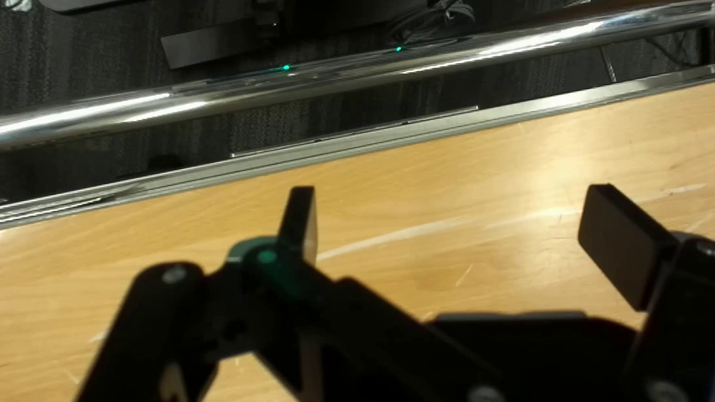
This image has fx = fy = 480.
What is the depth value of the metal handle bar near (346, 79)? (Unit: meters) 0.343 meters
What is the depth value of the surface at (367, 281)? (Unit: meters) 0.307 meters
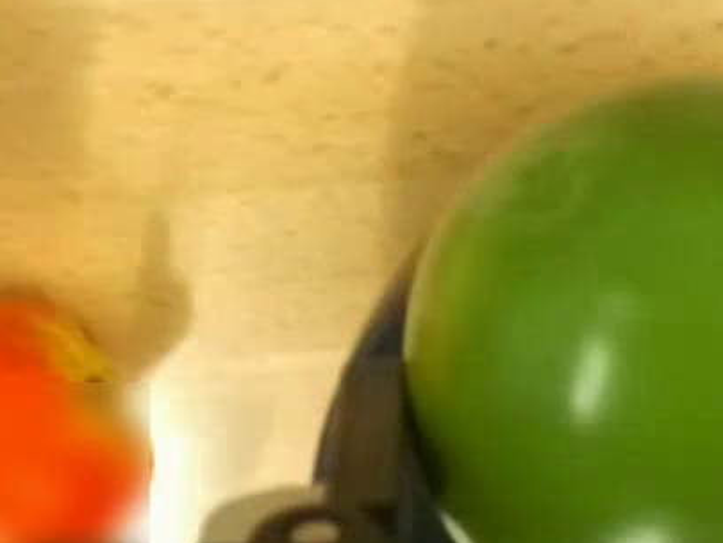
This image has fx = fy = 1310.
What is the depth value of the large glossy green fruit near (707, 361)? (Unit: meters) 0.126 meters
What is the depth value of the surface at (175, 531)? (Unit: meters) 0.346 meters
